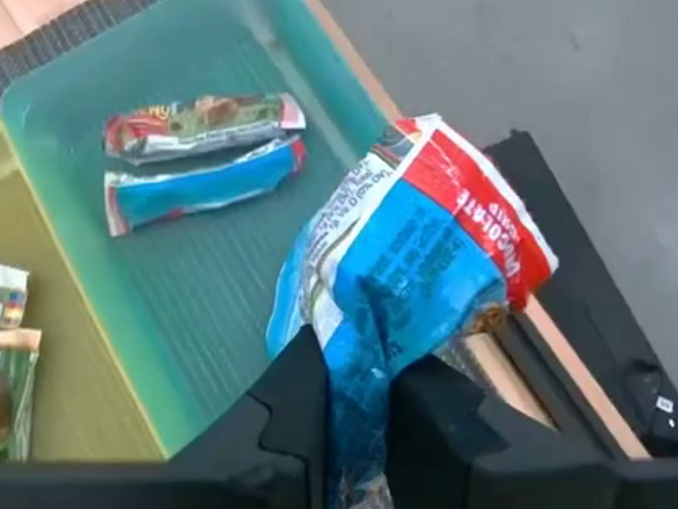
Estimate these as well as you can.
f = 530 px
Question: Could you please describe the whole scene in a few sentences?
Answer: A black gripper is holding a crinkled blue, red and white snack wrapper near a teal-green bin. Two more wrapped snack bars lie inside that bin, and other packages are partly visible in an olive-yellow area at the left. A grey surface and a dark object can be seen on the right.

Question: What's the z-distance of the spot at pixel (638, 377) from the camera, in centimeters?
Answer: 65.8 centimetres

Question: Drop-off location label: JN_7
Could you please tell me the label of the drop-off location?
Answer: JN_7

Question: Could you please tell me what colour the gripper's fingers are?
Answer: Black

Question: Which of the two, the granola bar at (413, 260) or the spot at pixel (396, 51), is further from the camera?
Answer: The spot at pixel (396, 51)

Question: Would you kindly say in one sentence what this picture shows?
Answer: The picture shows a gripper holding a wrapped snack beside a teal-green bin that contains two other wrapped snacks.

